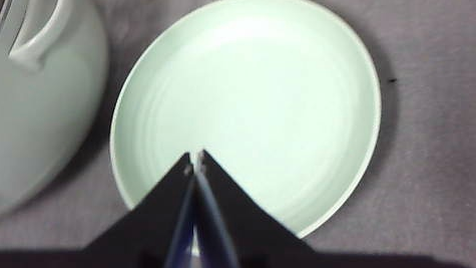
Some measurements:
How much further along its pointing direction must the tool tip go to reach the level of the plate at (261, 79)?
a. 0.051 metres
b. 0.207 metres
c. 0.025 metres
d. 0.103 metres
b
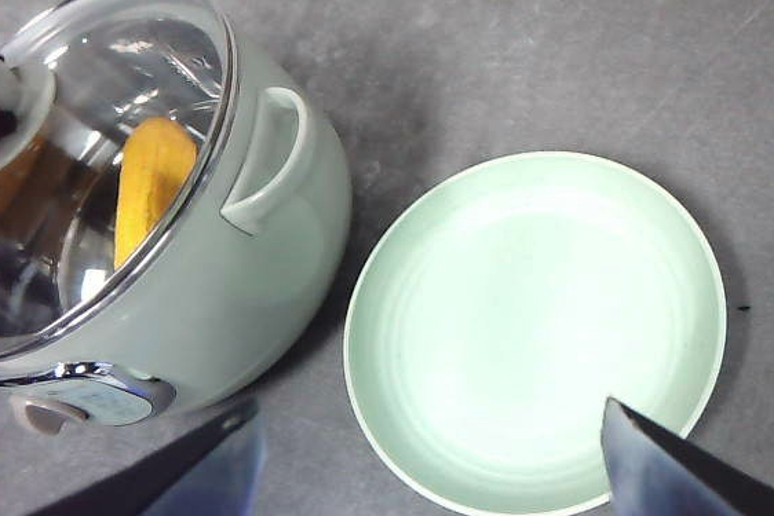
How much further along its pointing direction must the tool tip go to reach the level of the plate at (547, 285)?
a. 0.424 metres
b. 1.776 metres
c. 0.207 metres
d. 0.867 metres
c
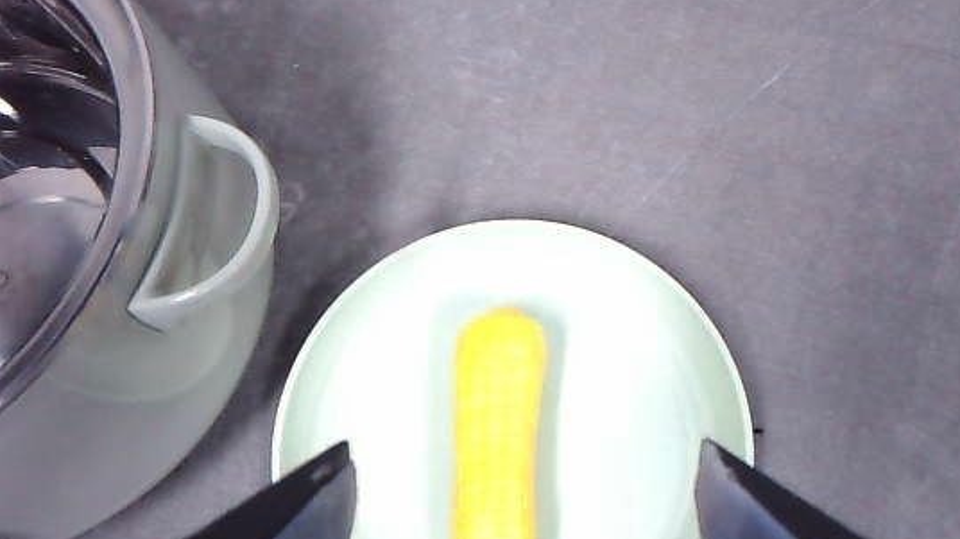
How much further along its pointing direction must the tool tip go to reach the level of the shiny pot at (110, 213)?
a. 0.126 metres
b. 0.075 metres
a
